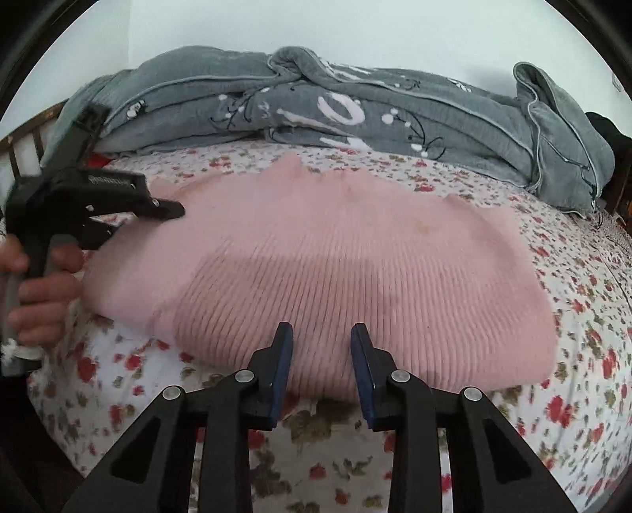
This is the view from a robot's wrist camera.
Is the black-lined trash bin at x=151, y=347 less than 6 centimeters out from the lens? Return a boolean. I don't see a black-lined trash bin.
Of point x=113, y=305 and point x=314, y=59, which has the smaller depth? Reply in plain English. Pretty sure it's point x=113, y=305.
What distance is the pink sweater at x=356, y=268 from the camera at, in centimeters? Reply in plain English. That's 15.3 centimeters.
